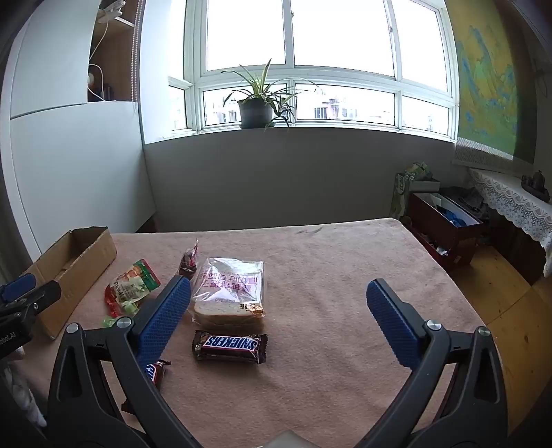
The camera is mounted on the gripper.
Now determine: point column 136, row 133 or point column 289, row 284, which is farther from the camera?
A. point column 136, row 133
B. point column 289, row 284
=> A.
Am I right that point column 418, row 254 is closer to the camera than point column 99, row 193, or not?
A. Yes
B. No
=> A.
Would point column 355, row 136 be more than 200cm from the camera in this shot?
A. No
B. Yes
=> A.
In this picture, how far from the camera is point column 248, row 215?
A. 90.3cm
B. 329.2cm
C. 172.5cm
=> A.
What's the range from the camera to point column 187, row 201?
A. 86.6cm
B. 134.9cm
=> A.
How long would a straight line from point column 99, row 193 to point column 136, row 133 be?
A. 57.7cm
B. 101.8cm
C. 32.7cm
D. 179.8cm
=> C.
